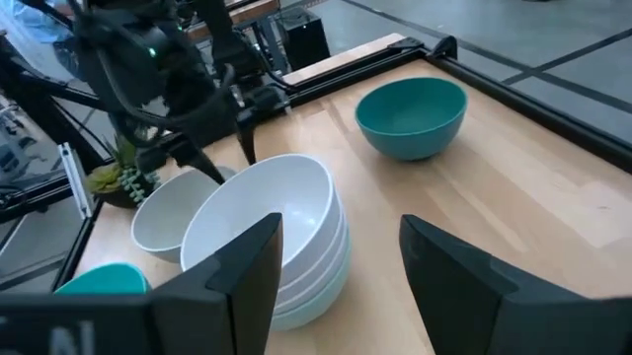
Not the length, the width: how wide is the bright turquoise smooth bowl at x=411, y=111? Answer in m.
About 0.143 m.

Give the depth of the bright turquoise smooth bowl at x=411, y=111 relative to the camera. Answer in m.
About 0.510 m.

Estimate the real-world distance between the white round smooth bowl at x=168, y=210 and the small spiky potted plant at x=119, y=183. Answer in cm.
About 15.1 cm.

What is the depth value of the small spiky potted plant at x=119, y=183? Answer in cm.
About 53.3 cm.

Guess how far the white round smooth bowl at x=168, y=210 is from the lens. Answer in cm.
About 45.0 cm.

